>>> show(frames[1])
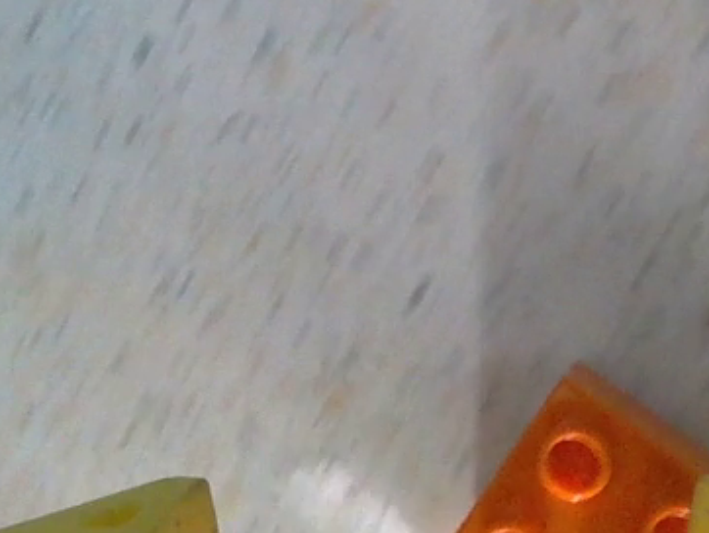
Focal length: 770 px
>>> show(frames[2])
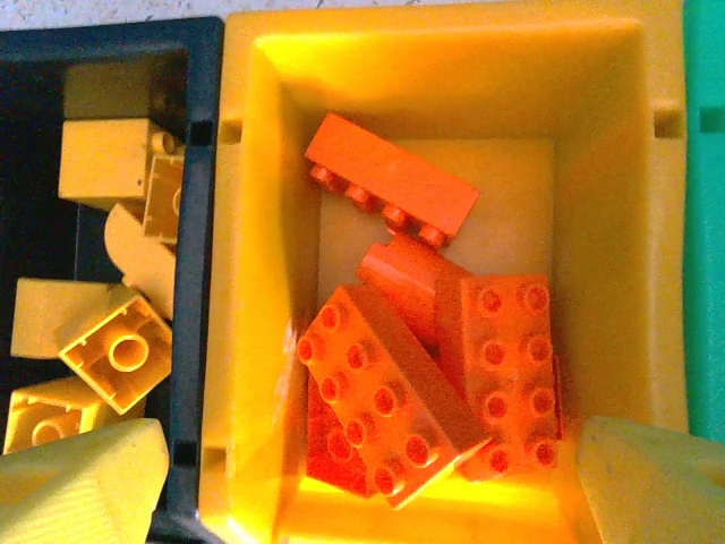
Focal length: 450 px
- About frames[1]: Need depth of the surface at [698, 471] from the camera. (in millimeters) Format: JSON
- {"estimate_mm": 98}
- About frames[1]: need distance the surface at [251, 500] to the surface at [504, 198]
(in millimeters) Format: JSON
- {"estimate_mm": 72}
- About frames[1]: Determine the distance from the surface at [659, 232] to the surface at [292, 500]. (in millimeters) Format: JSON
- {"estimate_mm": 79}
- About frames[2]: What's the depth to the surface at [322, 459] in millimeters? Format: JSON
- {"estimate_mm": 168}
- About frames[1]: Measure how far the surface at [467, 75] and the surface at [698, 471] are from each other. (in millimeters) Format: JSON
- {"estimate_mm": 72}
